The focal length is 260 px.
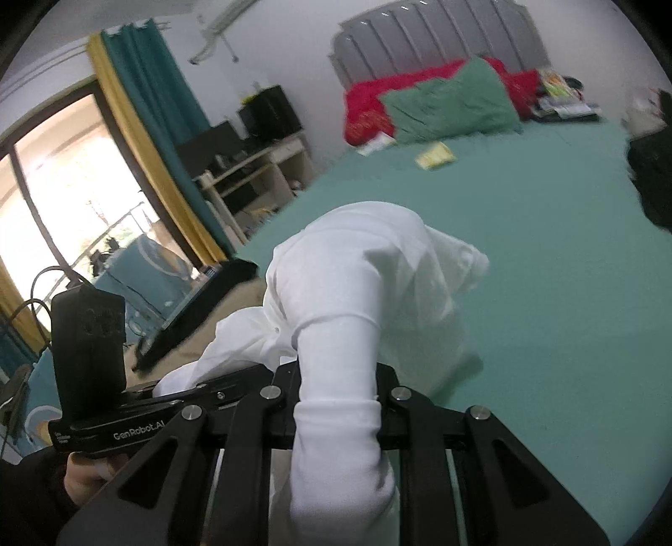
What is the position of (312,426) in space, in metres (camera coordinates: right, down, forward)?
(-0.006, 0.040, 0.061)

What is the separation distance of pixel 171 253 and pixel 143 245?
0.140 m

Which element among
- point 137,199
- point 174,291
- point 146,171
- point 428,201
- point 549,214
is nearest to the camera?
point 549,214

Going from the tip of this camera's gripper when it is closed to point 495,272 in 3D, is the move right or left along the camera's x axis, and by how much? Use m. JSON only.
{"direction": "right", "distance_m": 0.213}

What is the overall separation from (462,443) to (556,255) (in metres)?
0.334

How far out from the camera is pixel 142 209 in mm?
2370

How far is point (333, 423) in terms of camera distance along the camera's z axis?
61 millimetres

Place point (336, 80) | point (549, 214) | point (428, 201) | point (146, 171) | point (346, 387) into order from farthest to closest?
point (336, 80), point (146, 171), point (428, 201), point (549, 214), point (346, 387)

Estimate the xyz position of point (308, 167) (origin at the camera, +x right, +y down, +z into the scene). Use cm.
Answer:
(-20.9, -87.4, 189.5)

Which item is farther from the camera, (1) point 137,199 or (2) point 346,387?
(1) point 137,199

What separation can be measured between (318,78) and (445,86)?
1.102m

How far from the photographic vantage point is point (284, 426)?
7.1 centimetres

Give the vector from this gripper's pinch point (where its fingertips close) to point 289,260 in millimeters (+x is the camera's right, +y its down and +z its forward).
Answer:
(-21, -44, -18)

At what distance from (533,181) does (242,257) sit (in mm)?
805

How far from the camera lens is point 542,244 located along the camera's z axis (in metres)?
0.282

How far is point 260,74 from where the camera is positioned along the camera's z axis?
1475 mm

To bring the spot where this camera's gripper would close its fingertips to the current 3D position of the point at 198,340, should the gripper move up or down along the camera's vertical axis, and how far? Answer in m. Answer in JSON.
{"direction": "down", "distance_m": 0.069}

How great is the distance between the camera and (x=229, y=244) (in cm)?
159.0

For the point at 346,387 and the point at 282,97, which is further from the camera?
the point at 282,97

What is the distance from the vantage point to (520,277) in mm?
267

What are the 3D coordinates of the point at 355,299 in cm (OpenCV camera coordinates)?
(0.7, 0.7, 8.5)

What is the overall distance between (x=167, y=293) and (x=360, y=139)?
4.114ft

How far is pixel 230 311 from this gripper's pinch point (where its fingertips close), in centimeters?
35.1

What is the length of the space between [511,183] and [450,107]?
615 mm

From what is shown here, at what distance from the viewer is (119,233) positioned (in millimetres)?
2209

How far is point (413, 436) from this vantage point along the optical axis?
0.200 feet

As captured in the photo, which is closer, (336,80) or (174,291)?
(174,291)
